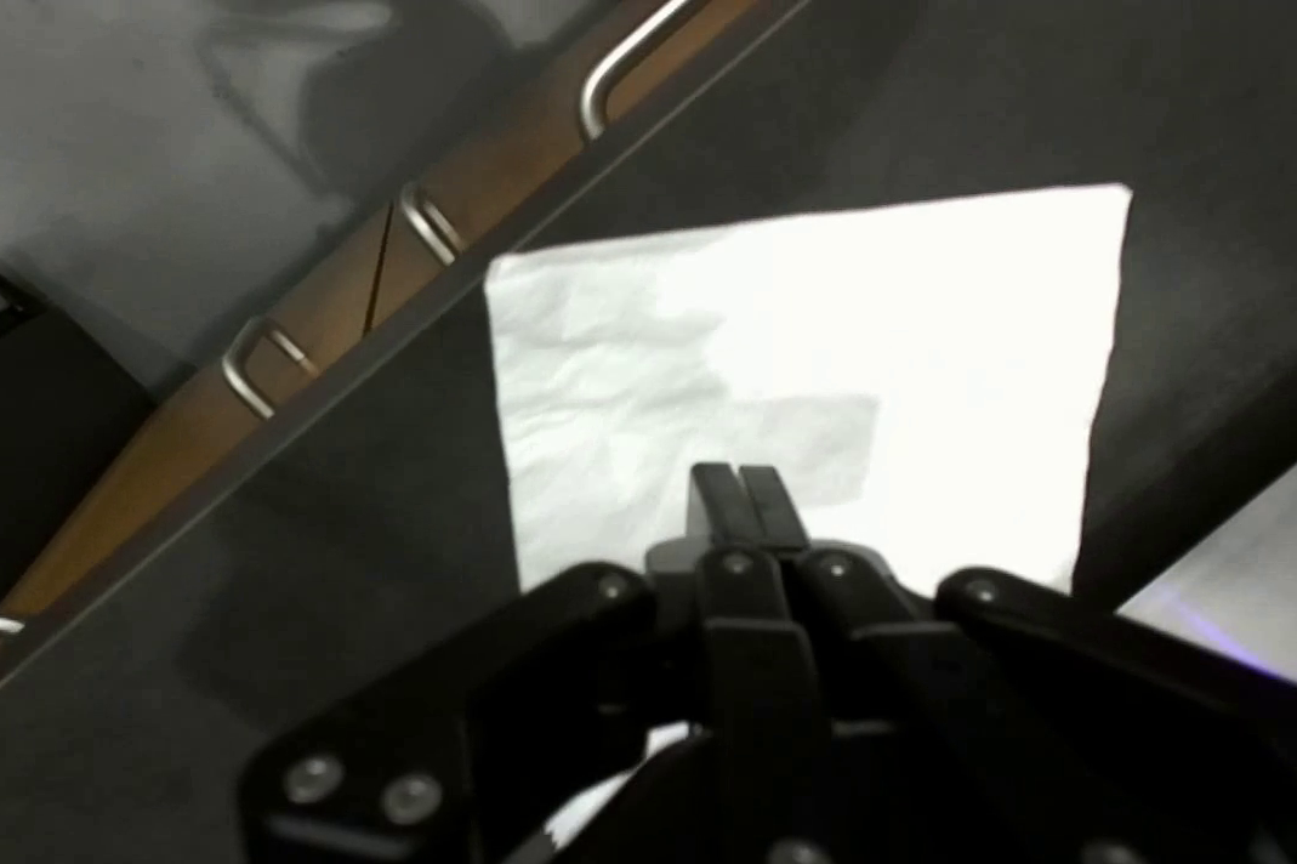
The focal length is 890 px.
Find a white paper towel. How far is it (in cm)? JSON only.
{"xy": [866, 347], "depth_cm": 20.8}
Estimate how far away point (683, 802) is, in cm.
8.5
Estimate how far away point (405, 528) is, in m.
0.21
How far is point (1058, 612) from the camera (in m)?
0.12
